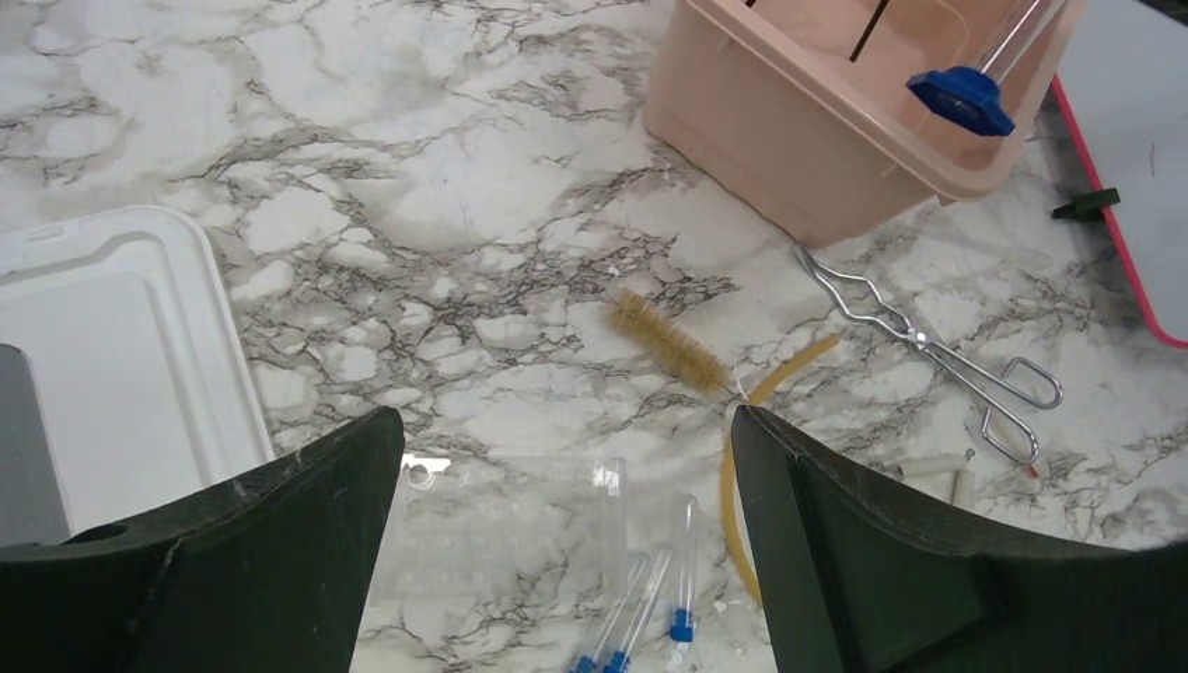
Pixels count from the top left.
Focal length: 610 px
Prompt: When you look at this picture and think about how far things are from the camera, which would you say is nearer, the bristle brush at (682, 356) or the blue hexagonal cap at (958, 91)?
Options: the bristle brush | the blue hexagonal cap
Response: the blue hexagonal cap

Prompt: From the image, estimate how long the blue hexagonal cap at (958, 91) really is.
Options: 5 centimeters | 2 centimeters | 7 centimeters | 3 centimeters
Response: 5 centimeters

